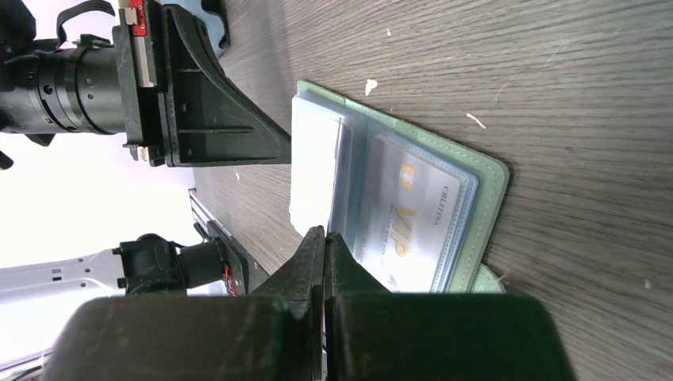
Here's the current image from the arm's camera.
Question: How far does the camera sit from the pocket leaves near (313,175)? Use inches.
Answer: roughly 8.0 in

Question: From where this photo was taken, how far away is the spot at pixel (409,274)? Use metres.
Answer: roughly 0.161 m

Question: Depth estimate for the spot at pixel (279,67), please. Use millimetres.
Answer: roughly 261 mm

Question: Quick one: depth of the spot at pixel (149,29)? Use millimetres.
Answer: roughly 199 mm

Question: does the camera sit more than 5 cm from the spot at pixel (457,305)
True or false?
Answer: false

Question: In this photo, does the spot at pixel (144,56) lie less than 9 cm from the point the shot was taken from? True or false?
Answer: false

